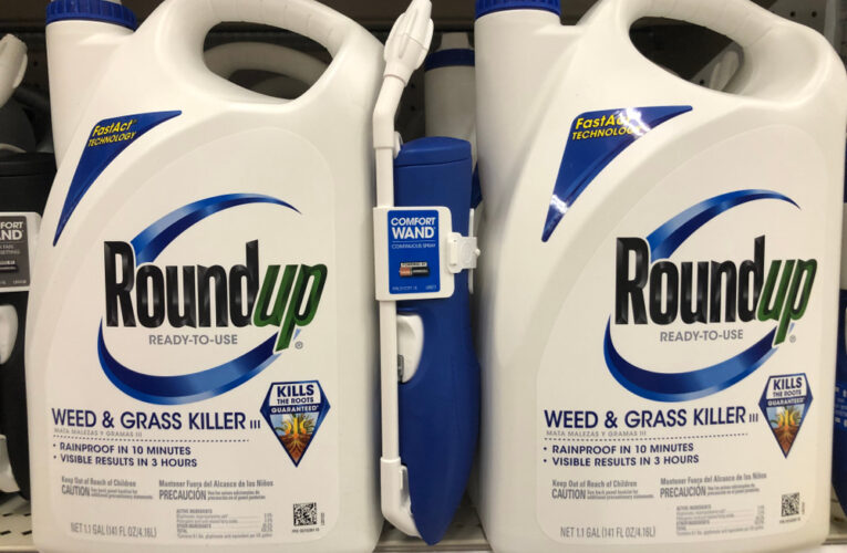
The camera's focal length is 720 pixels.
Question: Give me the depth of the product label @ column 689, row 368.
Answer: 40 cm

